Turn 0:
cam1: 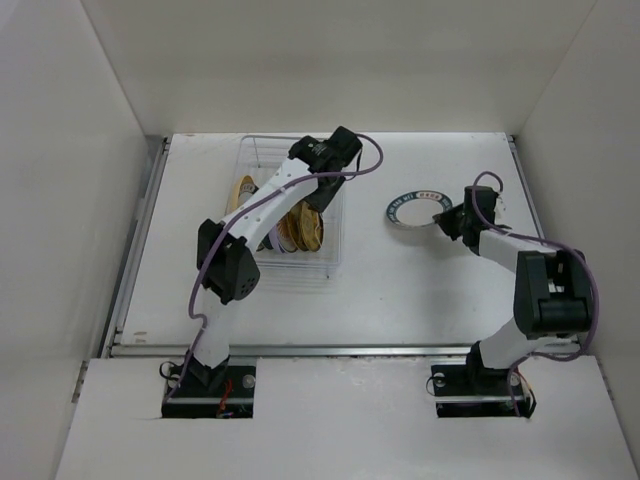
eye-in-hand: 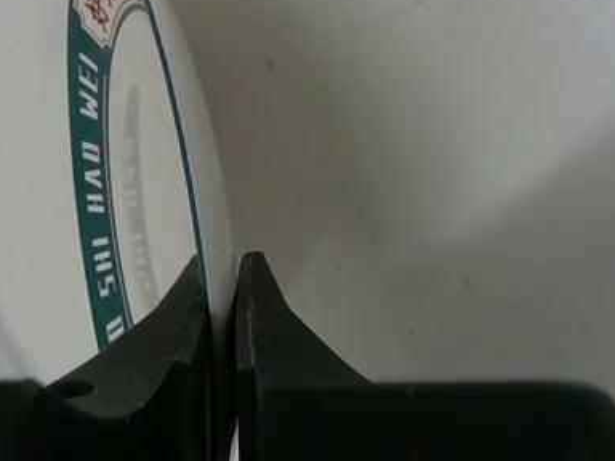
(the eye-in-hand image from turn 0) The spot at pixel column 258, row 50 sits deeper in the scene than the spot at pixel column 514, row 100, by 1.5 inches.
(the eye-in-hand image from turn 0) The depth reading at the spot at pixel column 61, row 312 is 12.5 inches.
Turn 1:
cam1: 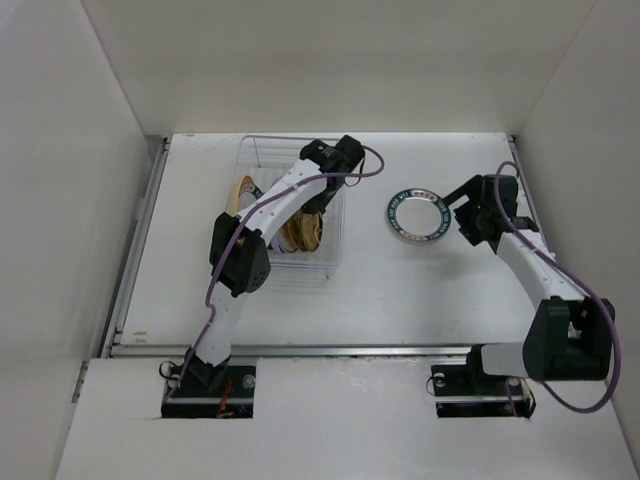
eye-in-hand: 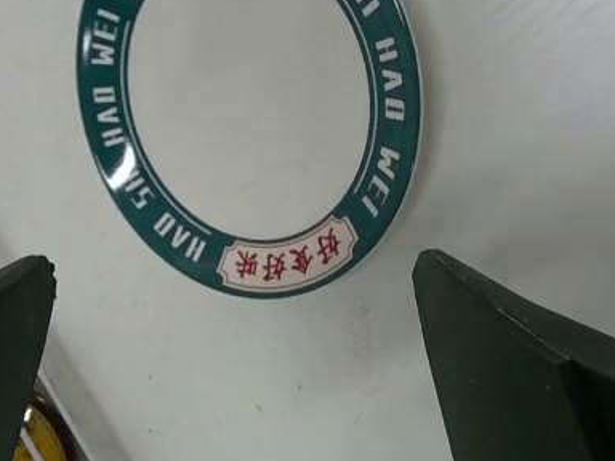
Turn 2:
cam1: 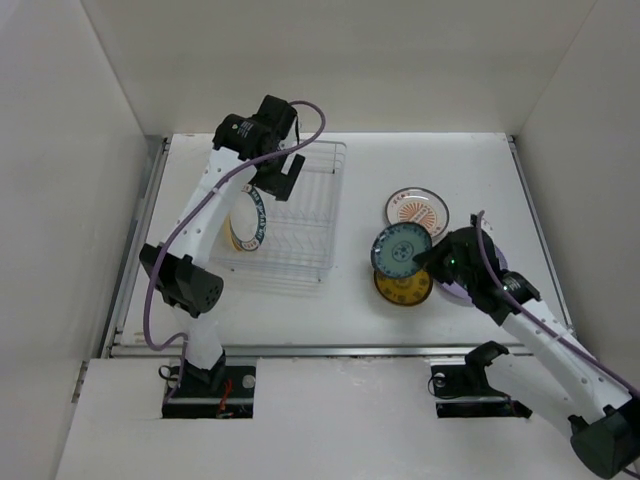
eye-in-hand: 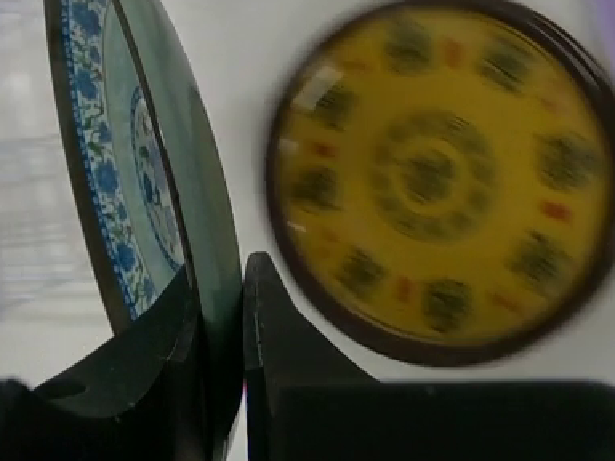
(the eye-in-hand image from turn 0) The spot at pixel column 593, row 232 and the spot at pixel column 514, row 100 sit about 1.4 inches from each other.
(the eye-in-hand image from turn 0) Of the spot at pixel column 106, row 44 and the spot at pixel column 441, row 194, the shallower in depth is the spot at pixel column 441, row 194.
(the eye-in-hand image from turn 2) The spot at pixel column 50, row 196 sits 16.8 inches from the camera.
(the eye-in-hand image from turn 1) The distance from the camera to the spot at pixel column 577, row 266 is 9.1 inches.
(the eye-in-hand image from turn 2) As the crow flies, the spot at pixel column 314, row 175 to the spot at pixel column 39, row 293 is 10.8 inches.
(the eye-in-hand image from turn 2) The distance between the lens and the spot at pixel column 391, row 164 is 10.7 inches.
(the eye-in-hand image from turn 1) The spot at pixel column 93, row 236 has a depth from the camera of 14.4 inches.
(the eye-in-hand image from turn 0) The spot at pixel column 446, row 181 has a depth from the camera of 6.5 inches.
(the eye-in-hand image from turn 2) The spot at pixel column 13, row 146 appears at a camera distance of 17.3 inches.
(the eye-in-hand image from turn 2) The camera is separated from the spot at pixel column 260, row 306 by 4.2 inches.
